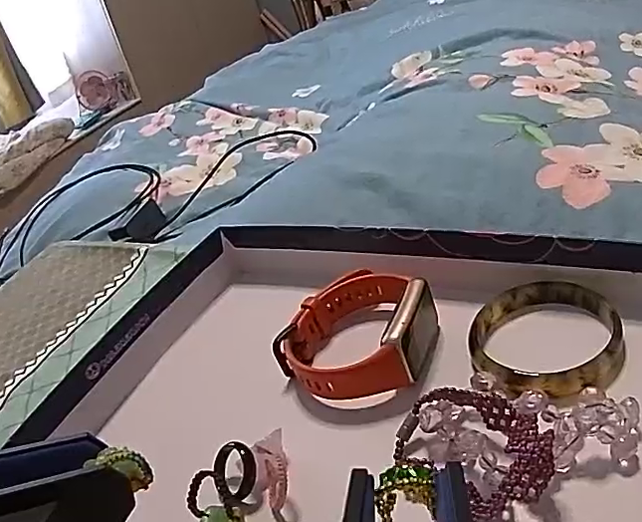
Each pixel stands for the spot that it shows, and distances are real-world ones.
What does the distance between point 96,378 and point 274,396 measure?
0.300 feet

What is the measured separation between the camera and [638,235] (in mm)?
386

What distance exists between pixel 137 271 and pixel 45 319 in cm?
7.6

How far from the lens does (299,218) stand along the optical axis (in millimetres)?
534

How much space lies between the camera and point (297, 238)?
0.322 meters

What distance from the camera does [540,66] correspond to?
2.143 ft

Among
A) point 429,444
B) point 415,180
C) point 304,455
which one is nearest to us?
point 429,444

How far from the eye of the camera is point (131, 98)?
2.474m

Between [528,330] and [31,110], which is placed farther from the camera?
[31,110]

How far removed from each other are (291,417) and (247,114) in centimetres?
88.4

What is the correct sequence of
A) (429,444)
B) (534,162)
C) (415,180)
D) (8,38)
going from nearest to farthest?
(429,444) → (534,162) → (415,180) → (8,38)

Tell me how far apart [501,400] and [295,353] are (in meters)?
0.097

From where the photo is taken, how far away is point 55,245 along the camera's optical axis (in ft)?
1.694

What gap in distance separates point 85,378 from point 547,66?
1.990 feet

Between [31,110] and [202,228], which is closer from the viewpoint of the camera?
[202,228]

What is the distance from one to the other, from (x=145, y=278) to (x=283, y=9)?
8.978 ft

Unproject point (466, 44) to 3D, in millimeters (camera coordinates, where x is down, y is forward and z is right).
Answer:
(-311, 814, 196)

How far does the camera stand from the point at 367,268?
0.300m

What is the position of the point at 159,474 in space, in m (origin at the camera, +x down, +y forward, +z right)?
(0.087, 0.239, -0.069)

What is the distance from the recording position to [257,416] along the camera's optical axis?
0.250 m

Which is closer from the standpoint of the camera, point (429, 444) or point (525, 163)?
point (429, 444)

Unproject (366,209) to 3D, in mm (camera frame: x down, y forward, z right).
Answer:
(-43, 513, 38)

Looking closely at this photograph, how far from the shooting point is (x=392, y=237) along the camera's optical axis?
28.7cm
